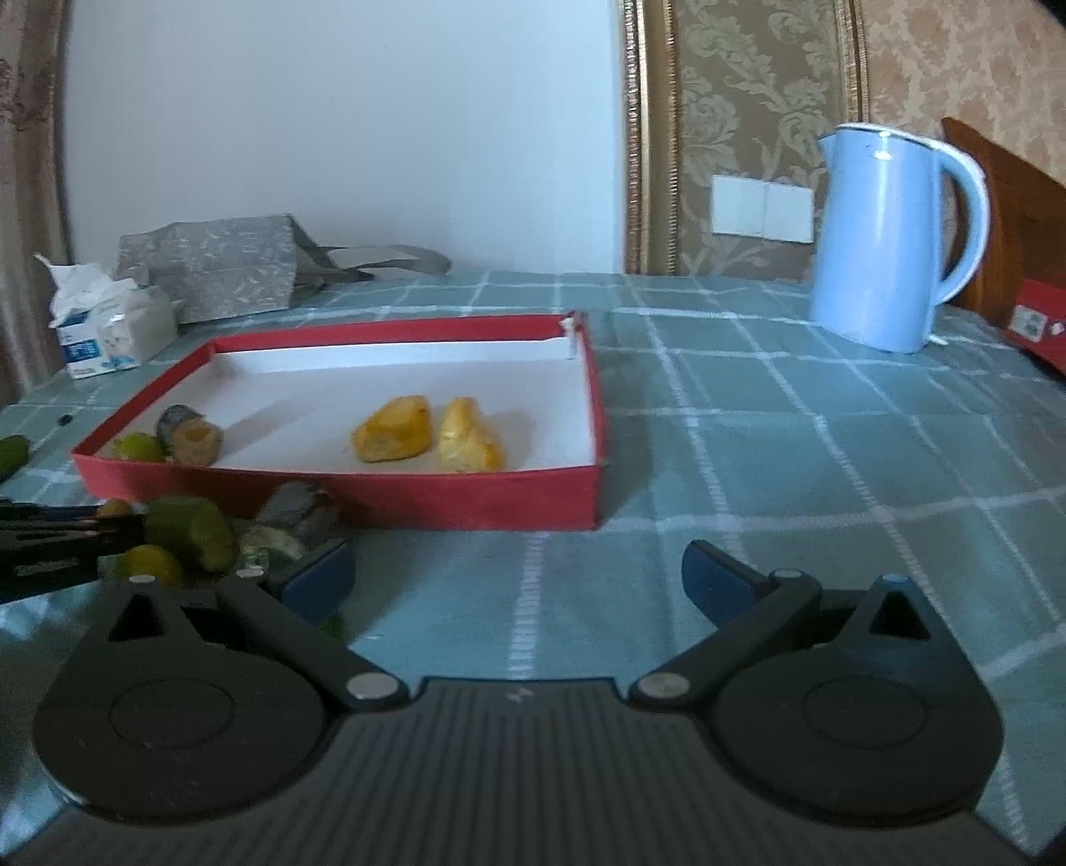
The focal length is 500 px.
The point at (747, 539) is 0.000 metres above the table.
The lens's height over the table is 0.151 metres.
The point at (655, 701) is 0.093 metres above the table.
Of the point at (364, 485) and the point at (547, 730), the point at (364, 485) is lower.
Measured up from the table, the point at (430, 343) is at 0.019 metres.
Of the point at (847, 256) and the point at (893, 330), the point at (893, 330) is lower.
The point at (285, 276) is 0.045 metres above the table.
